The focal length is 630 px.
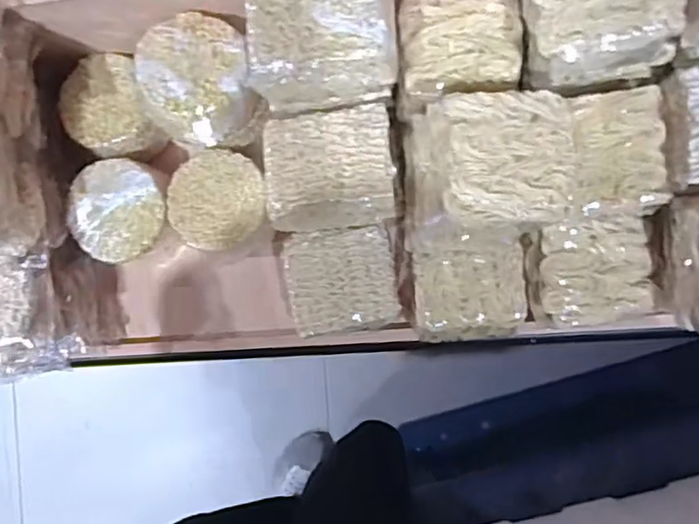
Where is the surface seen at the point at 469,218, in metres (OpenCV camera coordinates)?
(0.100, -0.035, 0.545)

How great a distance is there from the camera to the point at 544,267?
0.677m

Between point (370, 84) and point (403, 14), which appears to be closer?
point (370, 84)

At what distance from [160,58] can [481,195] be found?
35.1cm

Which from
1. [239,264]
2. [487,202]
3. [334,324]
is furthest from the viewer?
[239,264]

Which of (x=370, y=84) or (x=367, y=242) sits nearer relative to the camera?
(x=370, y=84)

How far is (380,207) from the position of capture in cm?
62.0

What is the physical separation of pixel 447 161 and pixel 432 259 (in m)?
0.179

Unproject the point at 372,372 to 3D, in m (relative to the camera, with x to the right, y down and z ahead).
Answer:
(0.051, 0.250, 1.411)

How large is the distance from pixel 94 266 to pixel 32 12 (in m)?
0.289

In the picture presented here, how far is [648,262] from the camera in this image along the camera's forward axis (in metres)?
0.678

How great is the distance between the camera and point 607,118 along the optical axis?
606 millimetres

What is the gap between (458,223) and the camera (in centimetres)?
54.8

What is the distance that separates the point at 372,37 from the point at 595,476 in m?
0.556

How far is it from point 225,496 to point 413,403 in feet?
1.737

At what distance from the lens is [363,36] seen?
54.8 centimetres

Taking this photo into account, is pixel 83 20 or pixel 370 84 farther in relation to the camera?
pixel 83 20

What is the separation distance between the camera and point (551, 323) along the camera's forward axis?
0.688m

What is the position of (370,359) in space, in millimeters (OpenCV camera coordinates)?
(47, 221, 1409)

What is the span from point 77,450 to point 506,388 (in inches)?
40.89

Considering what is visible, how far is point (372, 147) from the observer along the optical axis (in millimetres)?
616

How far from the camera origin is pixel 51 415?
1.483m

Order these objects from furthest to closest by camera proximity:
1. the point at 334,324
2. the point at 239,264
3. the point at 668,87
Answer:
1. the point at 239,264
2. the point at 334,324
3. the point at 668,87
